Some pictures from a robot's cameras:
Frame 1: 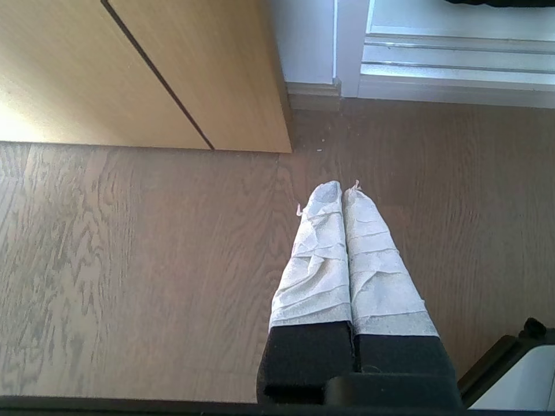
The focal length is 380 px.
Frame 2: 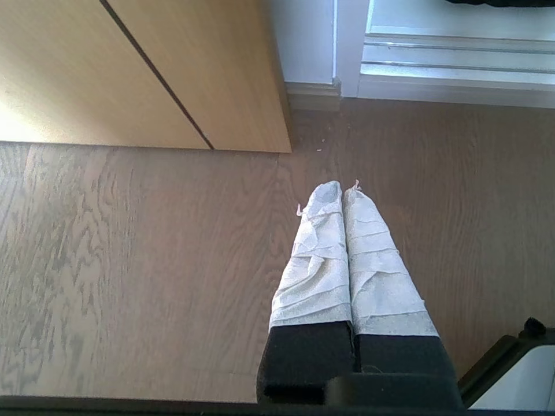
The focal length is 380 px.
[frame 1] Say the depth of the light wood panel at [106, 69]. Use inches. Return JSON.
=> {"value_in": 19.9}
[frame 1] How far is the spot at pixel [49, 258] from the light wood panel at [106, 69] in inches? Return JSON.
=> {"value_in": 17.2}
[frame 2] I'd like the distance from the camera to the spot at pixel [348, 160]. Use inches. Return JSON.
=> {"value_in": 29.0}
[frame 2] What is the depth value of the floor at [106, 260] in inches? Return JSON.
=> {"value_in": 29.3}
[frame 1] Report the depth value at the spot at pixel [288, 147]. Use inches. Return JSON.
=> {"value_in": 28.0}
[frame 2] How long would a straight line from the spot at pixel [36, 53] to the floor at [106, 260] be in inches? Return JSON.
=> {"value_in": 15.4}
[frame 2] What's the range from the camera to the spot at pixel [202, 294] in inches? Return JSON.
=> {"value_in": 27.9}
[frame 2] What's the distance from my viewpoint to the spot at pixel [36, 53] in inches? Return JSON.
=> {"value_in": 19.2}
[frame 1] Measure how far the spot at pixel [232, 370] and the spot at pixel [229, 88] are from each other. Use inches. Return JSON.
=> {"value_in": 18.8}
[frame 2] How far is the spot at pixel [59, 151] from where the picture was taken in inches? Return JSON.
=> {"value_in": 31.8}
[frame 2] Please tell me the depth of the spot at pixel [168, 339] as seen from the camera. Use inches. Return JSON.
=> {"value_in": 27.4}
